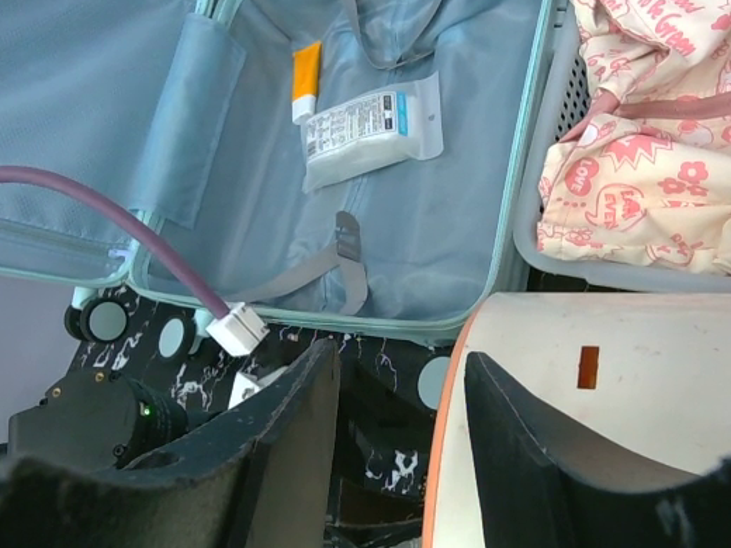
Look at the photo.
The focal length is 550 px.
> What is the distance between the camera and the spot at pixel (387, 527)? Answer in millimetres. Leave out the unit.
283
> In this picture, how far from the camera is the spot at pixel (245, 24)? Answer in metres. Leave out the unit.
0.701
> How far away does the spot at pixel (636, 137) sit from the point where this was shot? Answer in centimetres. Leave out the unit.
36.0
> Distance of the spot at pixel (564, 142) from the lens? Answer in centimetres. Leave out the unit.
40.3
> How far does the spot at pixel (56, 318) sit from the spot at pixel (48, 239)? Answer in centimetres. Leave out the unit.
28.5
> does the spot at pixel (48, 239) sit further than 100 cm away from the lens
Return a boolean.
false
